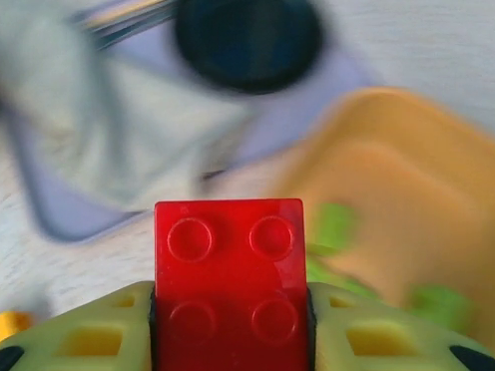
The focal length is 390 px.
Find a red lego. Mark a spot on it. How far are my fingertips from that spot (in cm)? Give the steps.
Where the fingertips would meet: pixel (233, 304), depth: about 9.3 cm
Red lego: pixel (232, 335), depth: about 7.3 cm
Forward = object depth - fingertip depth = 7.3 - 9.3 = -2.0 cm
Right of the fingertips: about -0.1 cm
Down from the fingertips: about -0.2 cm
Total distance = sqrt(forward^2 + right^2 + down^2) = sqrt((-2.0)^2 + (-0.1)^2 + (-0.2)^2) = 2.0 cm
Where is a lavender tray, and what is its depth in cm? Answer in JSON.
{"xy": [70, 217], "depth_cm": 30.5}
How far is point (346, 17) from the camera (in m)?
0.40
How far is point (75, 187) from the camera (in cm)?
29.5
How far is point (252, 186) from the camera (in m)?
0.32
